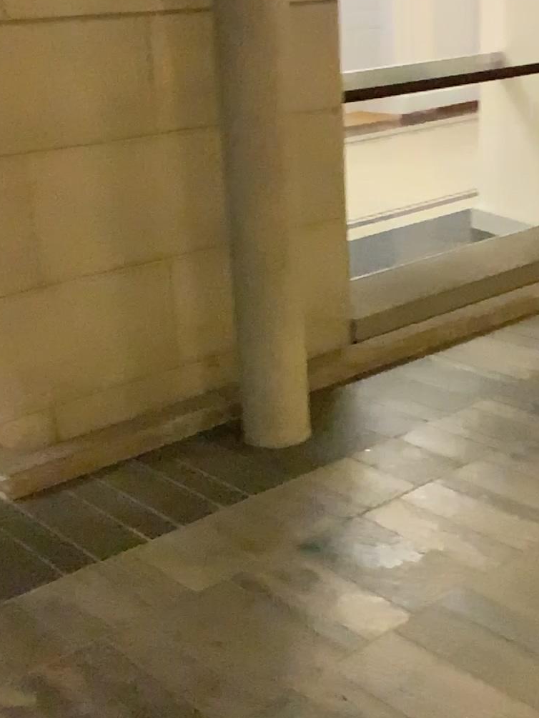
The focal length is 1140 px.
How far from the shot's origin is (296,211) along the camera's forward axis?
363 cm

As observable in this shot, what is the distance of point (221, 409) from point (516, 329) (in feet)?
4.45

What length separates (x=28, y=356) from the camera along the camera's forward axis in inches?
143

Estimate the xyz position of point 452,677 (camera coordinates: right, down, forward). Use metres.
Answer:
(0.39, 0.68, 2.40)

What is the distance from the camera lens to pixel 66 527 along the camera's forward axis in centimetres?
314

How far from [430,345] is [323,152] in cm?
89

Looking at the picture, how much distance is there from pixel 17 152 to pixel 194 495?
1.16 metres

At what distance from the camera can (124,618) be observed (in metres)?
2.69

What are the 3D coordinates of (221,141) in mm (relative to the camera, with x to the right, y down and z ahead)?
(-155, -705, 3690)

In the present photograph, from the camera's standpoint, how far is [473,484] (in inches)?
128

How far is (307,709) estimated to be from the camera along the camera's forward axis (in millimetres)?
2326

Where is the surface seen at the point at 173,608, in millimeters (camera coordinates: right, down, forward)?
(-228, 593, 2722)

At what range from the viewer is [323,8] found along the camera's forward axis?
13.5ft

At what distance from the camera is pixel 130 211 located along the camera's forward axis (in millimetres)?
3756

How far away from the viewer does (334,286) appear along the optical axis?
4.19 metres
